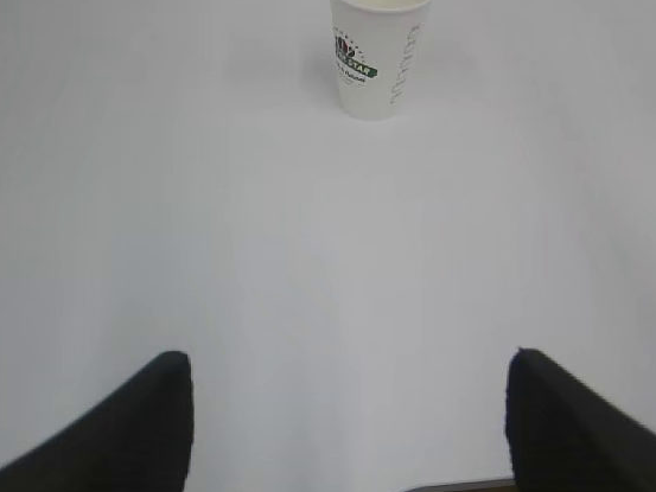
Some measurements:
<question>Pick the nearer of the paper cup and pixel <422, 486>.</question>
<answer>pixel <422, 486></answer>
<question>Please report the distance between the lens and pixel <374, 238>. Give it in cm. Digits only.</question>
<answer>44.2</answer>
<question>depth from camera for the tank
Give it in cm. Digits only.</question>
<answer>not in view</answer>
